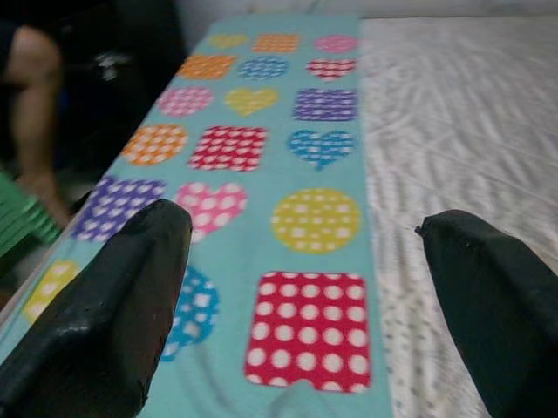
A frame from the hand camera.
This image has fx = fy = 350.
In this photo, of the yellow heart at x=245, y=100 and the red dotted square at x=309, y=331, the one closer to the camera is the red dotted square.
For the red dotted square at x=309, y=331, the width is five inches.
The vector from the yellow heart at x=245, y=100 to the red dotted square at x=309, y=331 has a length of twenty-three inches.
